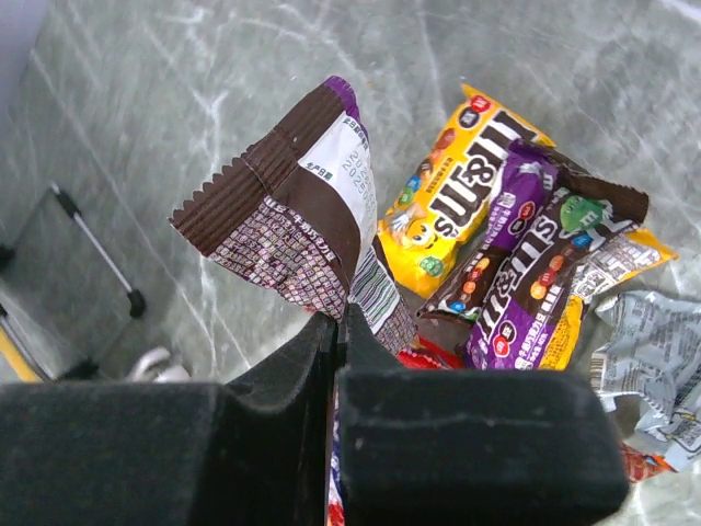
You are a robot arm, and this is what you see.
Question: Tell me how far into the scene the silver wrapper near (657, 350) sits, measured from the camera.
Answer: 0.226 m

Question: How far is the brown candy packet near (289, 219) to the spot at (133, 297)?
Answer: 0.317 m

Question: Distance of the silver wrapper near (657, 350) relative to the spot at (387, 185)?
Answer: 0.182 m

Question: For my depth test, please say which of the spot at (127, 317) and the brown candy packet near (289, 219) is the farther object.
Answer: The spot at (127, 317)

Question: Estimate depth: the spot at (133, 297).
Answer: 0.372 m

